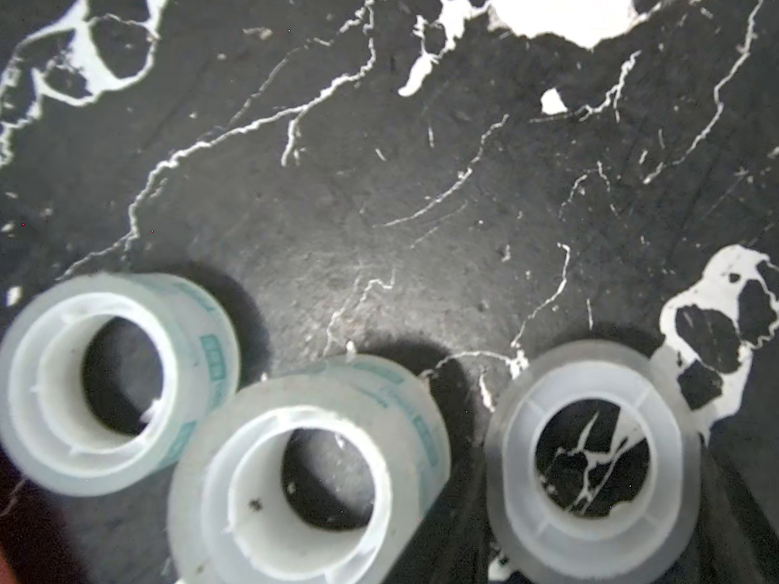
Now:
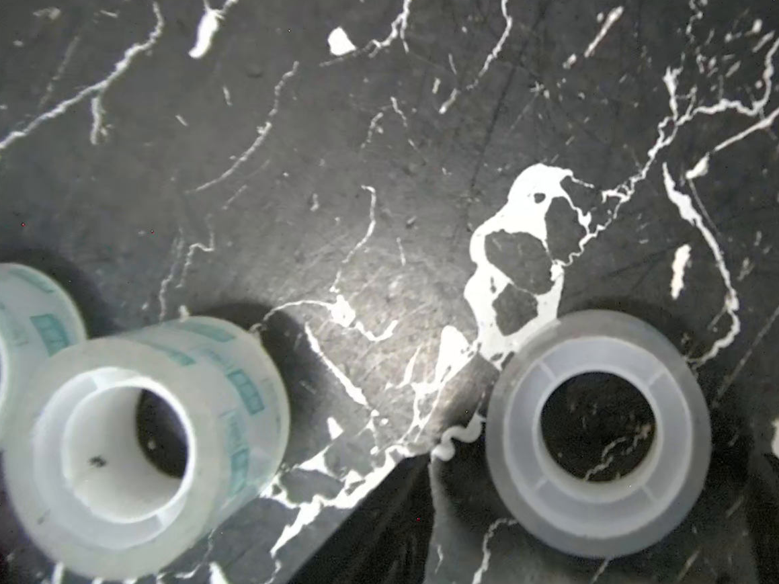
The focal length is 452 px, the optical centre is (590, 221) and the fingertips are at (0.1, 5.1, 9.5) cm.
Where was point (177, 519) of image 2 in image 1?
[356, 582]
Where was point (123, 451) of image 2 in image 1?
[273, 494]
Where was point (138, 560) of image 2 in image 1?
out of view
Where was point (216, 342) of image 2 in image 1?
[393, 385]
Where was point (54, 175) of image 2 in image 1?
[235, 191]
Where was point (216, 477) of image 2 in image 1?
[404, 537]
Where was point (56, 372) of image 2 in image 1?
[248, 405]
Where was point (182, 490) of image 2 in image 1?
[361, 548]
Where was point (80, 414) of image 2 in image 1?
[254, 452]
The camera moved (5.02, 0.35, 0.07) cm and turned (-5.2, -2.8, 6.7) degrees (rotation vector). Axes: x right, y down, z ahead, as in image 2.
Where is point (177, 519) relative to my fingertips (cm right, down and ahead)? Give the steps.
Same point in image 1: (356, 582)
Lens distortion: small
Corrected for the turn = (356, 582) rotated by (5.2, 2.8, -6.7) degrees = (435, 534)
Disparity in x = 435 - 177 = 258 px
Pixels from centre = 435 - 590 = -155 px
Depth = (focal length × move right - pixels from centre × move ahead) / disparity = (452 × 5.02 - (-155) × 0.07) / 258 = (2269.04 - (-10.85)) / 258 = 2279.89 / 258 = 8.8 cm
Right of the camera ≈ -8.1 cm
Down from the camera ≈ 5.5 cm
From the fingertips = (right, down, depth) - fingertips = (-8.1, 5.5, 8.8) - (0.1, 5.1, 9.5) = (-8.2, 0.4, -0.7) cm
Between the fingers? no
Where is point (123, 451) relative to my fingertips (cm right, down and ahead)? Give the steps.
Same point in image 1: (273, 494)
Lens distortion: small
Corrected for the turn = (273, 494) rotated by (5.2, 2.8, -6.7) degrees = (348, 464)
Disparity in x = 348 - 123 = 225 px
Pixels from centre = 348 - 590 = -242 px
Depth = (focal length × move right - pixels from centre × move ahead) / disparity = (452 × 5.02 - (-242) × 0.07) / 225 = (2269.04 - (-16.94)) / 225 = 2285.98 / 225 = 10.2 cm
Right of the camera ≈ -10.6 cm
Down from the camera ≈ 4.9 cm
From the fingertips = (right, down, depth) - fingertips = (-10.6, 4.9, 10.2) - (0.1, 5.1, 9.5) = (-10.7, -0.2, 0.7) cm
Between the fingers? no
